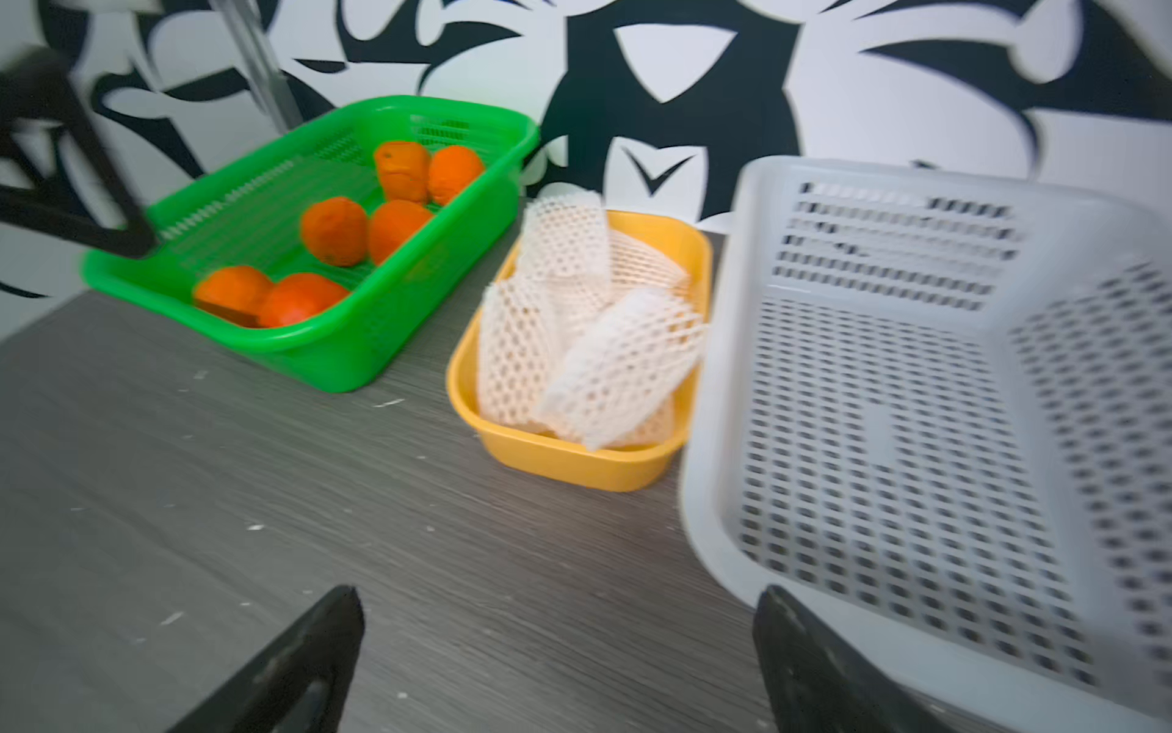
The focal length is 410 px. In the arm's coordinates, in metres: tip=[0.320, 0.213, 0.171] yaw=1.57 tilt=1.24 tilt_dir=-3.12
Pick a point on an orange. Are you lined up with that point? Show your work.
Orange: at (331, 220)
Where the gripper would land, going straight down: (586, 710)
Offset right in the image ≈ -0.241 m
Offset up in the image ≈ 0.354 m
Image right, in the arm's axes = (cos(yaw), sin(yaw)) = (cos(1.57), sin(1.57)) = (0.001, 1.000)
Image up, in the arm's axes = (-sin(yaw), cos(yaw)) = (-1.000, 0.001)
Move = offset right * image right + offset up * image up = -0.241 * (0.001, 1.000) + 0.354 * (-1.000, 0.001) = (-0.354, -0.241) m
Goal = tip + move = (0.320, 0.213) + (-0.354, -0.241) = (-0.034, -0.028) m
Length of the move = sqrt((-0.354)^2 + (-0.241)^2) = 0.428 m
Lined up (within 0.02 m)? 0.428 >= 0.02, so no
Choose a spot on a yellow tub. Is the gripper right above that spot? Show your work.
Yellow tub: at (624, 469)
Where the gripper would land, going straight down: (586, 710)
Offset right in the image ≈ 0.027 m
Offset up in the image ≈ 0.097 m
Image right, in the arm's axes = (cos(yaw), sin(yaw)) = (cos(1.57), sin(1.57)) = (0.001, 1.000)
Image up, in the arm's axes = (-sin(yaw), cos(yaw)) = (-1.000, 0.001)
Move = offset right * image right + offset up * image up = 0.027 * (0.001, 1.000) + 0.097 * (-1.000, 0.001) = (-0.097, 0.027) m
Goal = tip + move = (0.320, 0.213) + (-0.097, 0.027) = (0.223, 0.240) m
Length of the move = sqrt((-0.097)^2 + 0.027^2) = 0.101 m
Lined up (within 0.02 m)? 0.101 >= 0.02, so no
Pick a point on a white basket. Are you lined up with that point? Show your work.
White basket: at (929, 459)
Where the gripper would land, going straight down: (586, 710)
Offset right in the image ≈ 0.240 m
Offset up in the image ≈ 0.127 m
Image right, in the arm's axes = (cos(yaw), sin(yaw)) = (cos(1.57), sin(1.57)) = (0.001, 1.000)
Image up, in the arm's axes = (-sin(yaw), cos(yaw)) = (-1.000, 0.001)
Move = offset right * image right + offset up * image up = 0.240 * (0.001, 1.000) + 0.127 * (-1.000, 0.001) = (-0.127, 0.240) m
Goal = tip + move = (0.320, 0.213) + (-0.127, 0.240) = (0.193, 0.453) m
Length of the move = sqrt((-0.127)^2 + 0.240^2) = 0.272 m
Lined up (within 0.02 m)? 0.272 >= 0.02, so no
